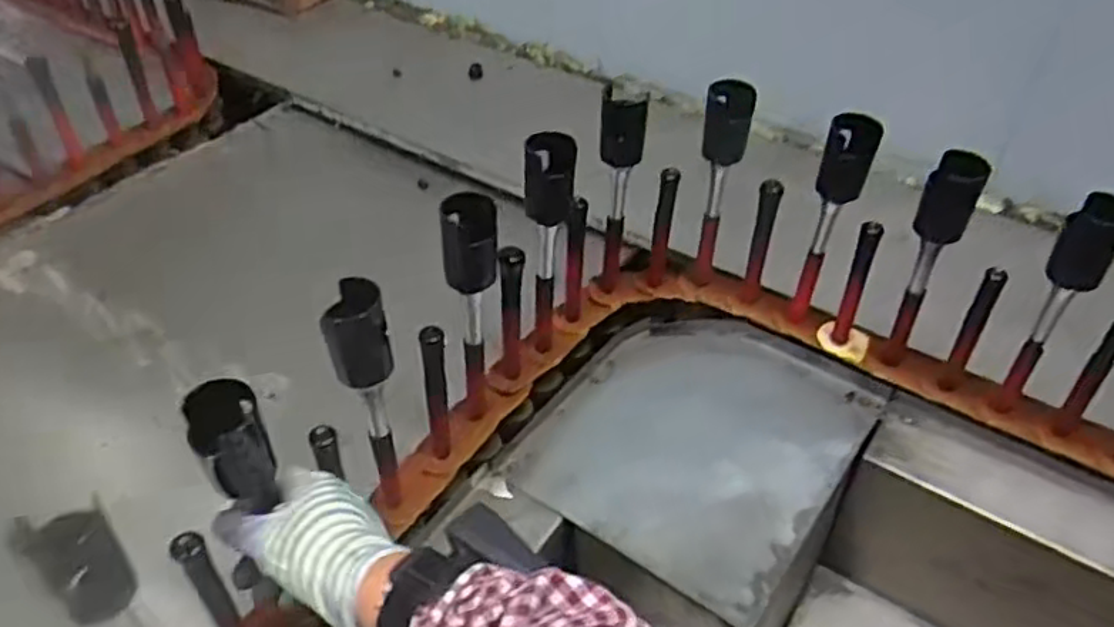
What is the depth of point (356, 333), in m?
0.547
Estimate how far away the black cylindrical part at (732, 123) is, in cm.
78.7
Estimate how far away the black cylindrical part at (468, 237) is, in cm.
64.4
